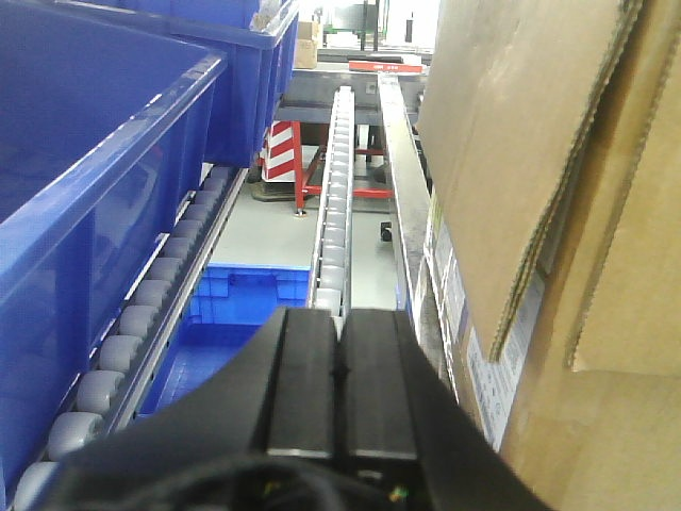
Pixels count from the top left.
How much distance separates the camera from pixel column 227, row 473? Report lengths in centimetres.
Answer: 5.9 cm
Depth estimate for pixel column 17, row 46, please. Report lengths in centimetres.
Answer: 53.6 cm
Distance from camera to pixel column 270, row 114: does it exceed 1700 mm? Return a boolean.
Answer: False
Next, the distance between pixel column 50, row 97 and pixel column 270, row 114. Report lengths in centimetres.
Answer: 26.5 cm
